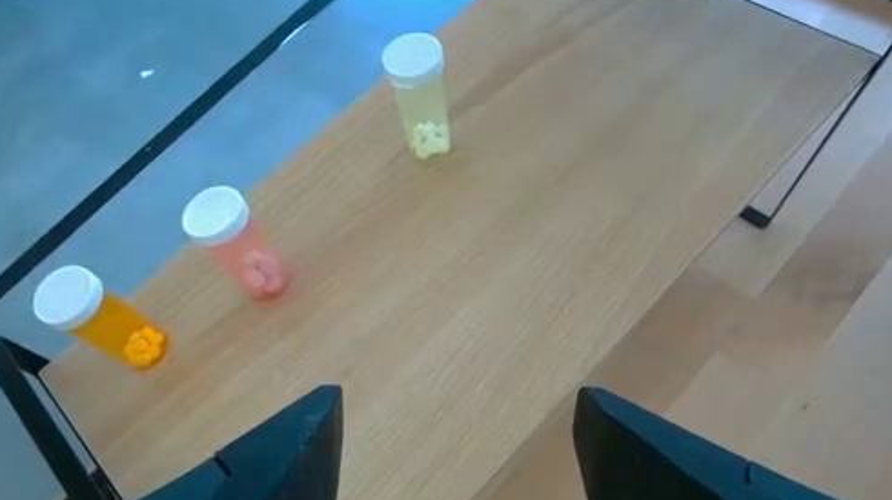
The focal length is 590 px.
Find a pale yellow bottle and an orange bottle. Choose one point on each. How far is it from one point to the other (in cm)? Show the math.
Pale yellow bottle: pixel (412, 53), depth ≈ 25.9 cm
Orange bottle: pixel (84, 311), depth ≈ 23.6 cm
Gap across the image ≈ 17.5 cm
Depth gap = 25.9 − 23.6 = 2.3 cm
Total distance = √(gap across the image² + depth gap²) = √(17.5² + 2.3²) = 17.7 cm
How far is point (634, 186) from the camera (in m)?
0.283
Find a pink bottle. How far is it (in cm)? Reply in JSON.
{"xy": [219, 224], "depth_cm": 23.8}
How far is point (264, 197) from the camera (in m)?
0.316
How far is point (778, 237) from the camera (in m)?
0.414
